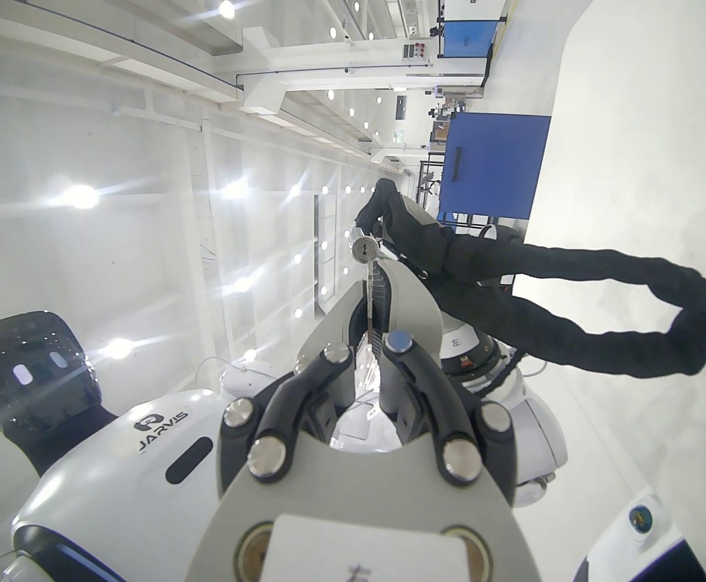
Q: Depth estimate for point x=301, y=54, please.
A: Around 361.6 centimetres.
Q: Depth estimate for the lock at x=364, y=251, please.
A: Around 13.5 centimetres.
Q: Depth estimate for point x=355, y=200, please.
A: Around 758.6 centimetres.
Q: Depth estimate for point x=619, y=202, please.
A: Around 30.7 centimetres.
